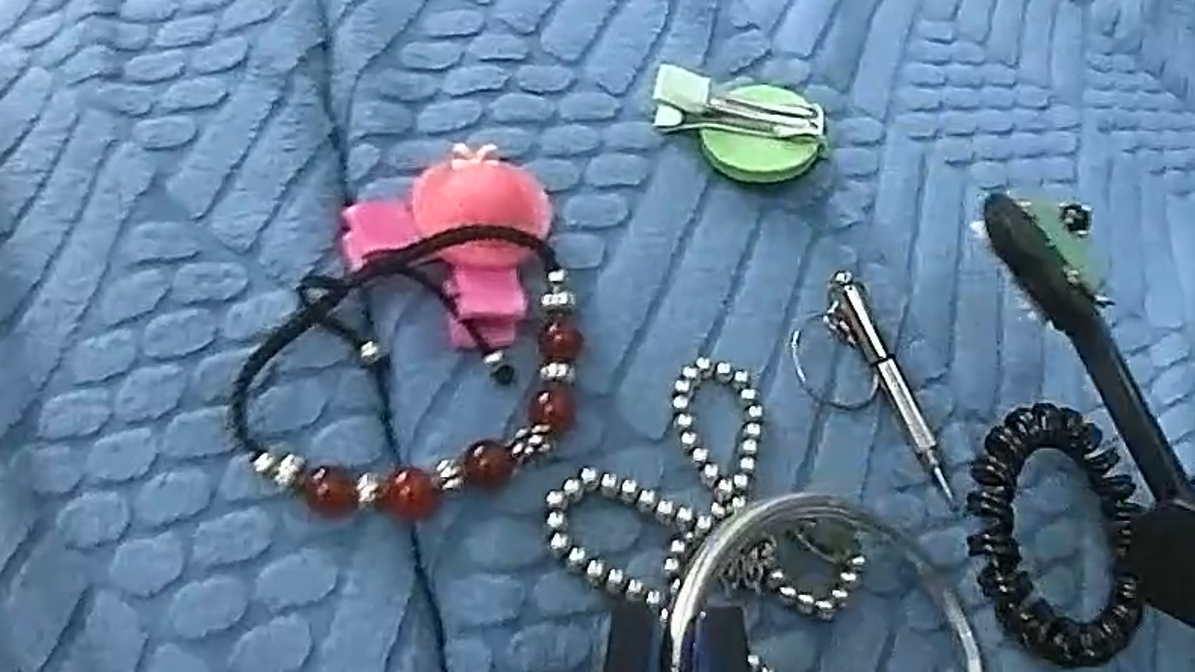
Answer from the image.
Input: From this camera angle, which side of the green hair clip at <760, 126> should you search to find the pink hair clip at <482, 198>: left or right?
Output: left
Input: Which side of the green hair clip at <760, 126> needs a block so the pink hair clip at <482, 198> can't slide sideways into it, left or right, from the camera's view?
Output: left
